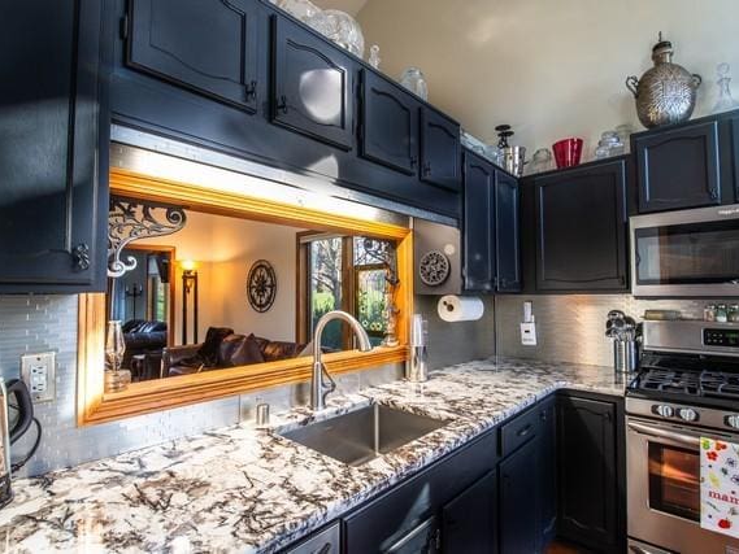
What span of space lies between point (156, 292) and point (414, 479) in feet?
5.75

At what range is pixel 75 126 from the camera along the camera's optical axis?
867 mm

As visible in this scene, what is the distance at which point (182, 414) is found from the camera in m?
1.30

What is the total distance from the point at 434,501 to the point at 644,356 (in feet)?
5.86

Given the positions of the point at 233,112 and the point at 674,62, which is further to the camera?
the point at 674,62

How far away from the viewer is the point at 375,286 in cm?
240

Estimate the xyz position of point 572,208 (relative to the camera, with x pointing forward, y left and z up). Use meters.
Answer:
(2.50, -1.27, 0.43)

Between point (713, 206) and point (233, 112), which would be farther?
point (713, 206)

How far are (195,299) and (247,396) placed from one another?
4.23 ft

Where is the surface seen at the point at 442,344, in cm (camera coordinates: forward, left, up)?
(252, -46, -42)

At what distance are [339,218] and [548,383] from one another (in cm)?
142

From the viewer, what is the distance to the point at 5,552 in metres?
0.72

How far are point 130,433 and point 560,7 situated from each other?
3.52m

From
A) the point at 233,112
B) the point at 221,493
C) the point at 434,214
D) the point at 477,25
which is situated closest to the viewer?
the point at 221,493

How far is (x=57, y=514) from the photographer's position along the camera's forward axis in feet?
2.79

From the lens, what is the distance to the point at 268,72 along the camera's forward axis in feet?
4.09

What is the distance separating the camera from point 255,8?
122 cm

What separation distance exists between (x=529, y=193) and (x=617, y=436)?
1518 mm

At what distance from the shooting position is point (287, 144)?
1.30 meters

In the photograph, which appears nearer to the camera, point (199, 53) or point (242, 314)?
point (199, 53)

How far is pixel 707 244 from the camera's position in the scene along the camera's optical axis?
2041 millimetres

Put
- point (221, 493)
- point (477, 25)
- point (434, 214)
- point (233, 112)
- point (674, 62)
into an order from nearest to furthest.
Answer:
1. point (221, 493)
2. point (233, 112)
3. point (434, 214)
4. point (674, 62)
5. point (477, 25)

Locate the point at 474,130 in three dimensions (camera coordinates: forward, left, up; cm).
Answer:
(319, -84, 117)
